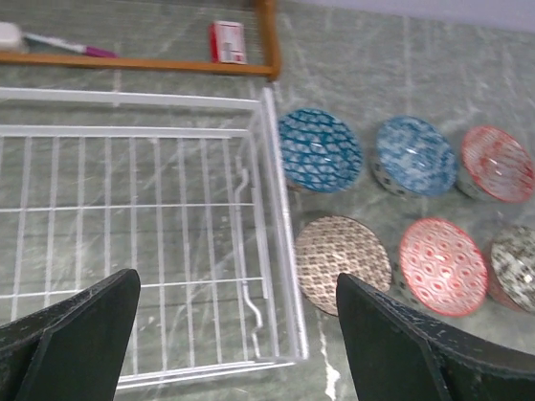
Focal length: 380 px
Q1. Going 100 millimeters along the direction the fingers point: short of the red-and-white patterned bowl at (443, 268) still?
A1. Yep

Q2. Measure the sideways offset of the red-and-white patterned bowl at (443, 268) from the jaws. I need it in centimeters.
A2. About 26.1 centimeters right.

